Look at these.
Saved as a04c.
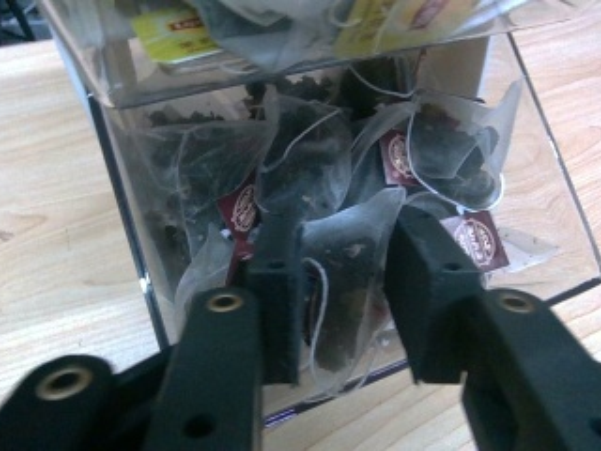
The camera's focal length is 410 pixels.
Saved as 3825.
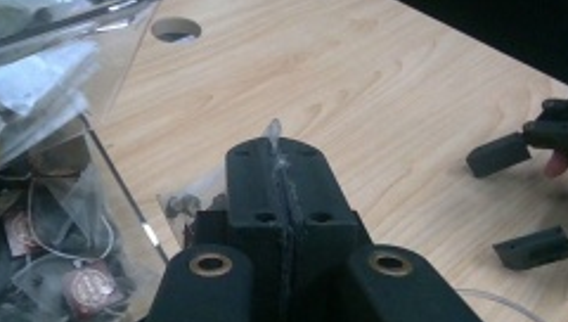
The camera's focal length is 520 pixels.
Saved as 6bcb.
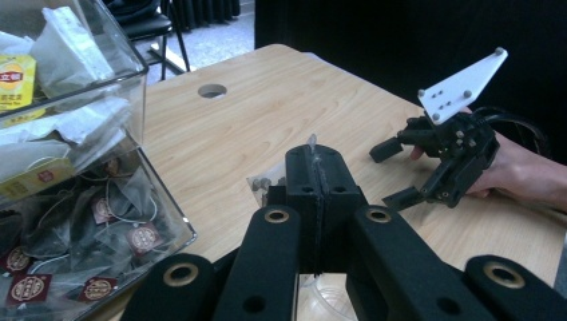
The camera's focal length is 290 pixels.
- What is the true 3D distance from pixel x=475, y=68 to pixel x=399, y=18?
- 1.022 metres
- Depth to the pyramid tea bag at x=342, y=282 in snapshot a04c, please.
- 0.099 metres
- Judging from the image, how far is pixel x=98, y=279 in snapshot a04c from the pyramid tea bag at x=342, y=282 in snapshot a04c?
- 0.151 metres
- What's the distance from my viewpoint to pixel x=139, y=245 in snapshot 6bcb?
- 0.213 metres
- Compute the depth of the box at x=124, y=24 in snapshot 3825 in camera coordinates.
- 0.135 metres
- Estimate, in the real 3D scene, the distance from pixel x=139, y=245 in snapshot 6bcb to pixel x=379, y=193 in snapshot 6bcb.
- 0.271 metres
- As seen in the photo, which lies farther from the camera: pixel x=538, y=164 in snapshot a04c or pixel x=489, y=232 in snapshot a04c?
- Pixel x=538, y=164 in snapshot a04c
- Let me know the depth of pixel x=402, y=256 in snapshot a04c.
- 0.092 metres
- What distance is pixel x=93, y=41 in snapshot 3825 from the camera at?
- 0.137 metres
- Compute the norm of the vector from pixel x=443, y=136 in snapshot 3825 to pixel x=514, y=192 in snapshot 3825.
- 0.069 metres
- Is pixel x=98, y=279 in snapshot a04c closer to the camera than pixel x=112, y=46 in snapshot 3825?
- No
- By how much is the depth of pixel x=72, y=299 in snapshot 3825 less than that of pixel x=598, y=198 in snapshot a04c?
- 0.042 metres
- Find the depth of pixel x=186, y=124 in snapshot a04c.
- 0.129 metres
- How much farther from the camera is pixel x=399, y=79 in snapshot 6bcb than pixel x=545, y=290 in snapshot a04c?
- 1.040 metres
